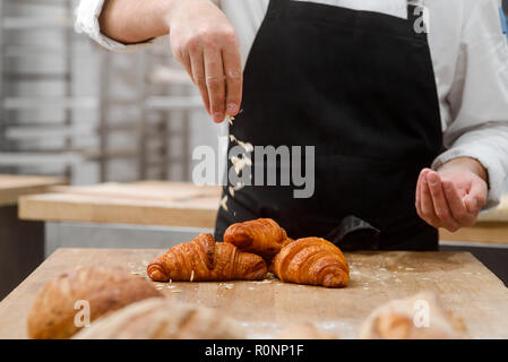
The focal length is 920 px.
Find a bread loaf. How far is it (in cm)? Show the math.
Location: (83, 296)
Edges: (27, 320), (141, 278)
Span in the image = √((141 - 27)² + (320 - 278)²) = 121 px
True span ≈ 12.1 cm
Distance = focal length · true span / span in the image = 920 · 12.1 / 121 = 92.0 cm
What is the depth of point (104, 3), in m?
1.280
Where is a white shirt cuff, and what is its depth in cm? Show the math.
Location: (487, 164)
Edges: (451, 147), (502, 188)
Span in the image = √((502 - 451)² + (188 - 147)²) = 65 px
True span ≈ 9.3 cm
Distance = focal length · true span / span in the image = 920 · 9.3 / 65 = 131.6 cm
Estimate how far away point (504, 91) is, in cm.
138.8
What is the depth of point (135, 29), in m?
1.263
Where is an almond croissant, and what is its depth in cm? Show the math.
Location: (206, 263)
Edges: (151, 263), (265, 264)
Span in the image = √((265 - 151)² + (264 - 263)²) = 114 px
True span ≈ 14.2 cm
Distance = focal length · true span / span in the image = 920 · 14.2 / 114 = 114.6 cm
